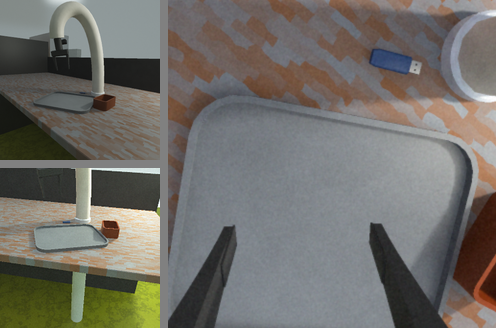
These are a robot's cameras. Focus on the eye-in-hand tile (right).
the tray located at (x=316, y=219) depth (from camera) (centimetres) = 34.6
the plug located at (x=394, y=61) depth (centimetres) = 32.0
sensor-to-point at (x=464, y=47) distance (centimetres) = 31.4
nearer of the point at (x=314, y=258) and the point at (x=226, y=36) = point at (x=226, y=36)
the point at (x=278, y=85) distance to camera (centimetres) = 30.7
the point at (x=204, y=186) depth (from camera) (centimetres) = 31.1
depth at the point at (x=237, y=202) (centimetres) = 32.2
